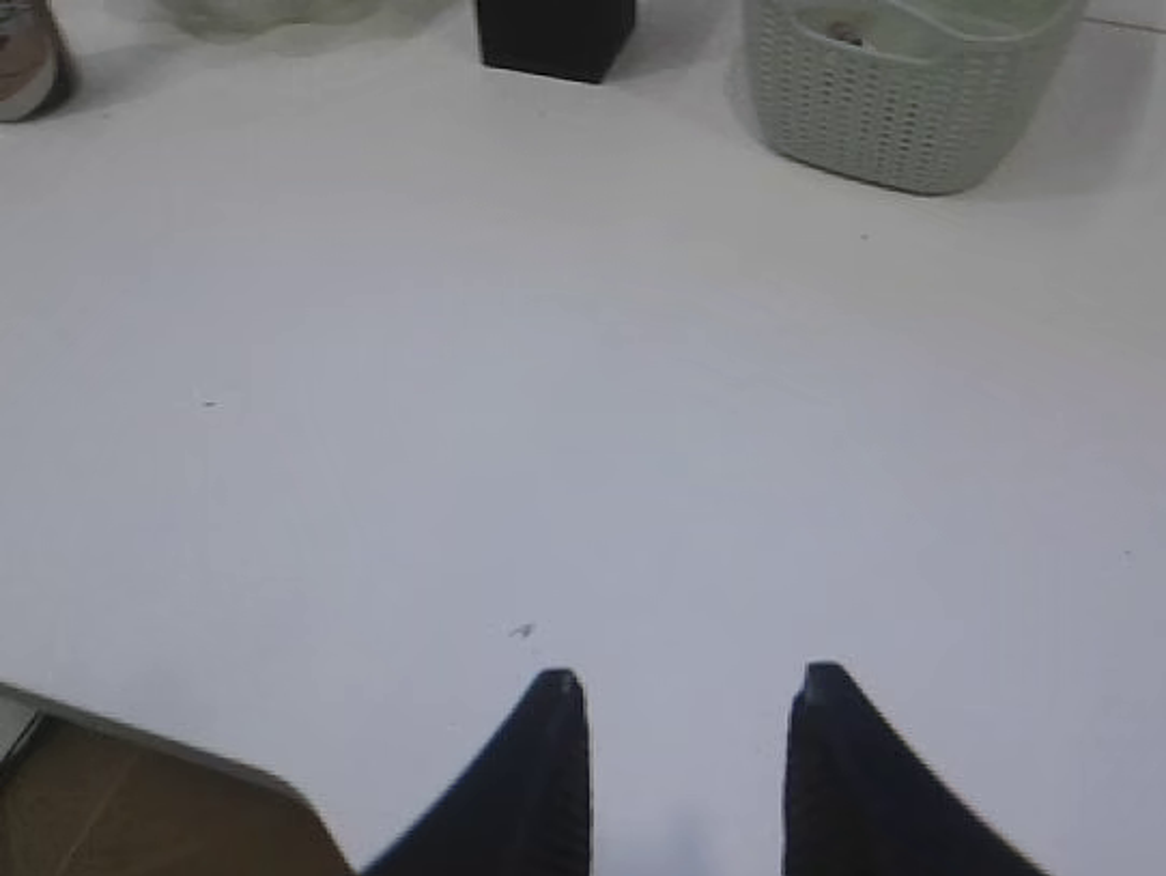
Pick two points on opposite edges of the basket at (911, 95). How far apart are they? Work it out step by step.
Physical size ≈ 13.5 cm
Edges: (754, 96), (1040, 96)
Size in pixels = 1040 - 754 = 286 px
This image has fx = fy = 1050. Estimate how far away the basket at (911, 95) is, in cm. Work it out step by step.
Depth = focal length · physical size / size in pixels = 1050 · 13.5 / 286 = 49.6 cm
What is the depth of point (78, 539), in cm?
39.6
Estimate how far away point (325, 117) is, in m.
0.570
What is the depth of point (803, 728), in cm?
10.4
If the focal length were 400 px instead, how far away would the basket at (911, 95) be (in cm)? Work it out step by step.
Depth = focal length · physical size / size in pixels = 400 · 13.5 / 286 = 18.9 cm
